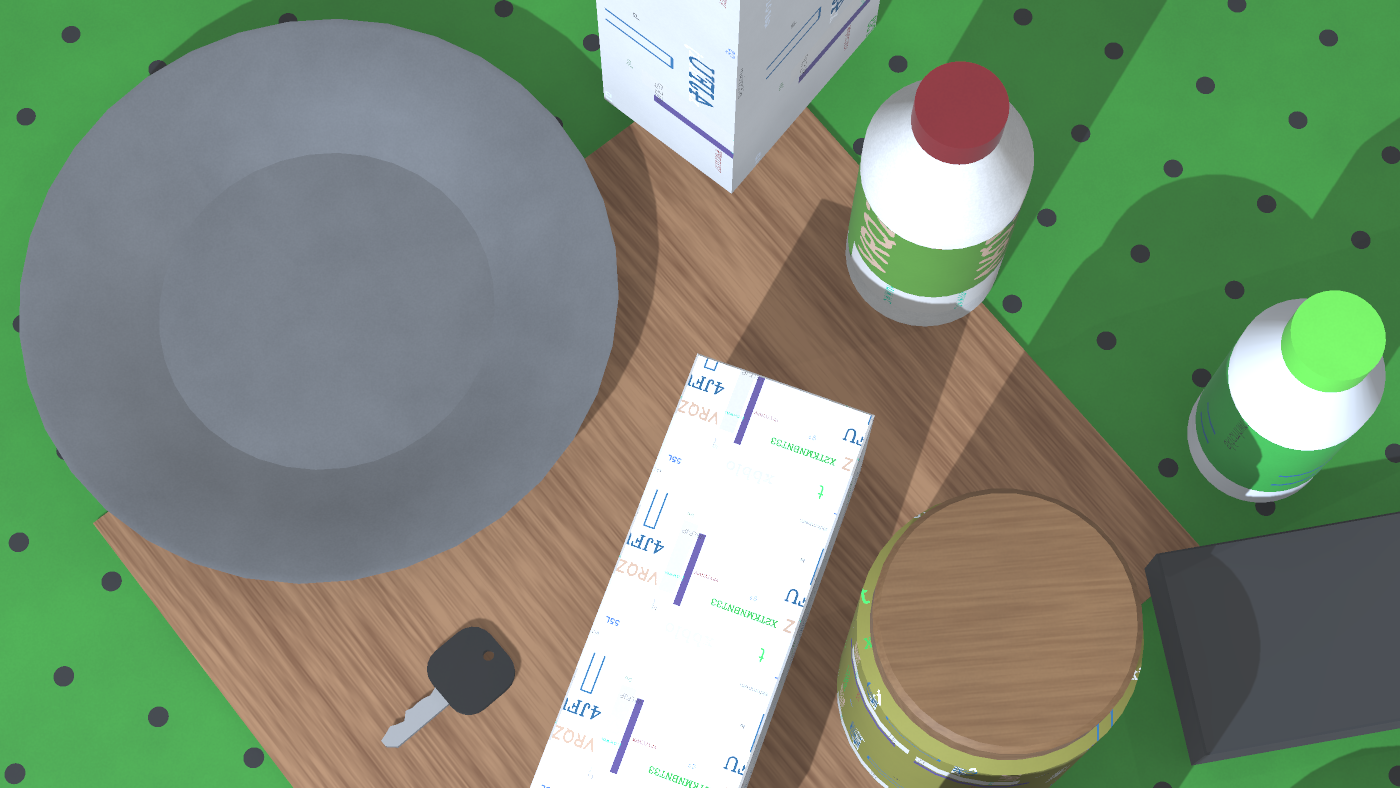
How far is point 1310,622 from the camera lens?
81.4 cm

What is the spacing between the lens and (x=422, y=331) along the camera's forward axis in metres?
0.865

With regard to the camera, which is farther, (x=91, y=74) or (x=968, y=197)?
(x=91, y=74)

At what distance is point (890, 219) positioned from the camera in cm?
78.9

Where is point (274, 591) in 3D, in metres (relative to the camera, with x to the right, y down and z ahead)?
(-0.150, 0.070, 0.840)

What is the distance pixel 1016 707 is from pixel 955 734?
0.020 meters

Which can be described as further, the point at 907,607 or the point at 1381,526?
the point at 1381,526

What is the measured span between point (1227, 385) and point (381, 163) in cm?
31.8

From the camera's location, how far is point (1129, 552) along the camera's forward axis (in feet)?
2.775

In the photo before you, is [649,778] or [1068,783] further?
[1068,783]

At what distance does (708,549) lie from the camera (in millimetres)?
773

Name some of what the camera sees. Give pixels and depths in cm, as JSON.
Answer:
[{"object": "key", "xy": [458, 681], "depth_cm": 82.8}]

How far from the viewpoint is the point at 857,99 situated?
2.952 feet

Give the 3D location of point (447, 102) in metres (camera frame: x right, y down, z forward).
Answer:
(-0.093, -0.108, 0.880)

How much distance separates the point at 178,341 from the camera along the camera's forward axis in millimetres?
863

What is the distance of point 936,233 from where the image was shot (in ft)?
2.565

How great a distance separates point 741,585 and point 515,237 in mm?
176

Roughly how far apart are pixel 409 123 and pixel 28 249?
5.69 inches
